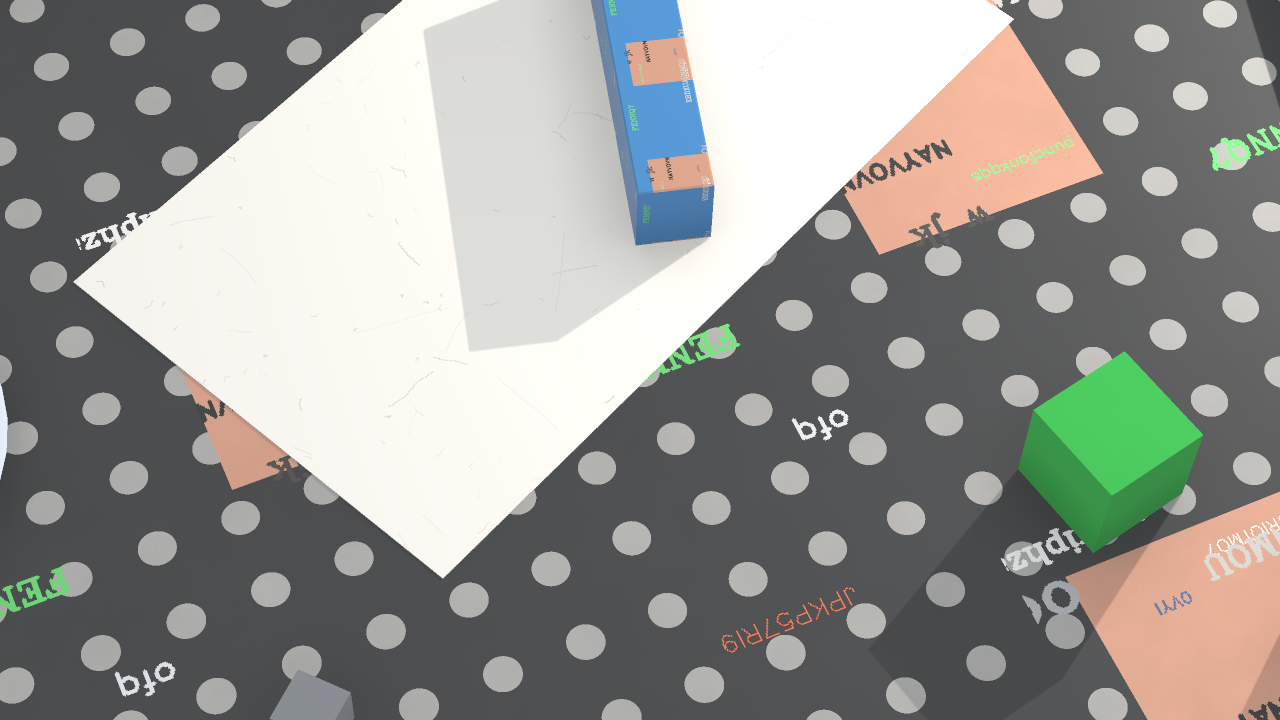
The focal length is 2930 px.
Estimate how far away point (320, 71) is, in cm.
151.8
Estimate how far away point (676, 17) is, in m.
1.483
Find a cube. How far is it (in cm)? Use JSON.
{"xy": [1109, 451], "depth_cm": 134.5}
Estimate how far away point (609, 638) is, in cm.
135.2
